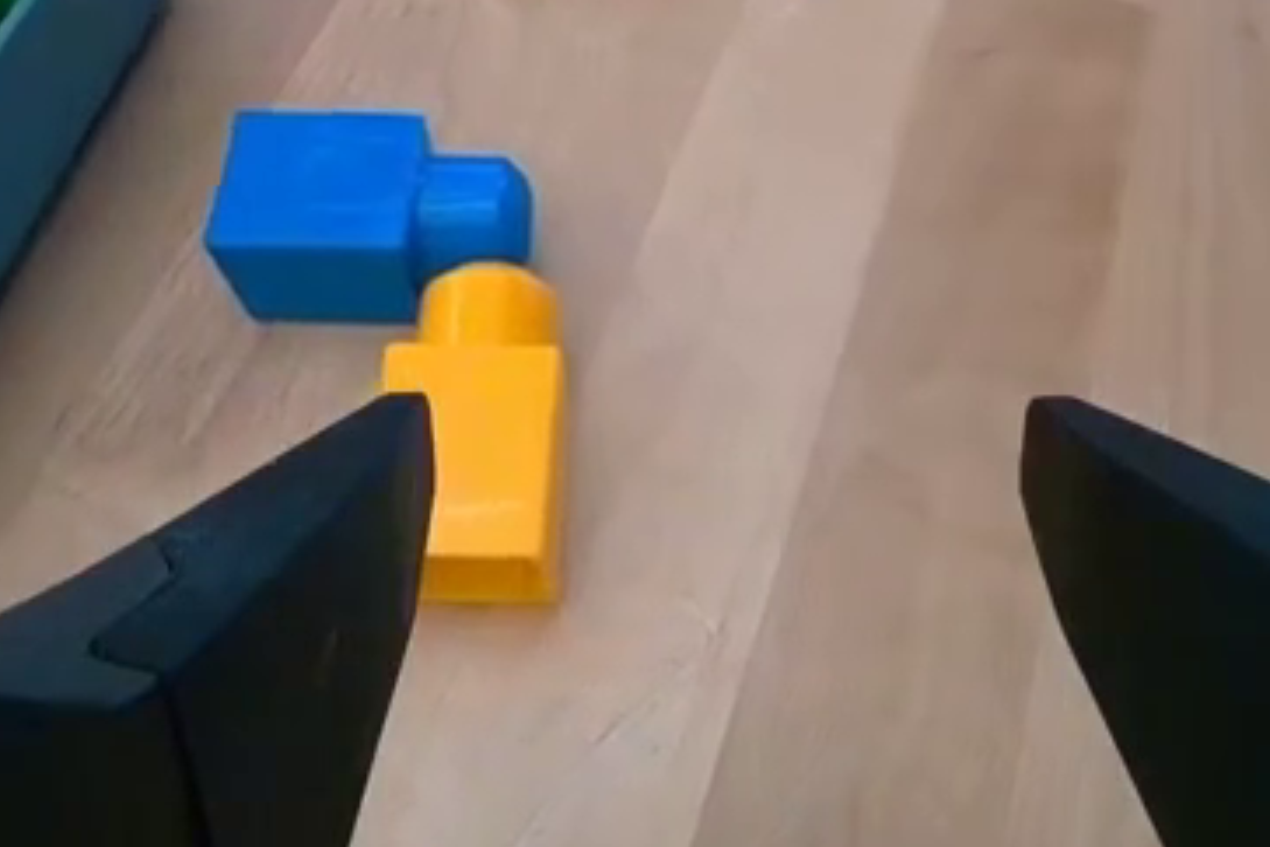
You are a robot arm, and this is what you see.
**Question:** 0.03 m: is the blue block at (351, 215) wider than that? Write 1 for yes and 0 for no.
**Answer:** 1

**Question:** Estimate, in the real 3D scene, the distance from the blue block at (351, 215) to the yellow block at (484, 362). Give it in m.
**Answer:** ~0.041 m

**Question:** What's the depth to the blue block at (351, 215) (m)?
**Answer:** ~0.213 m

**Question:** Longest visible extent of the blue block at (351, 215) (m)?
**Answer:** ~0.060 m

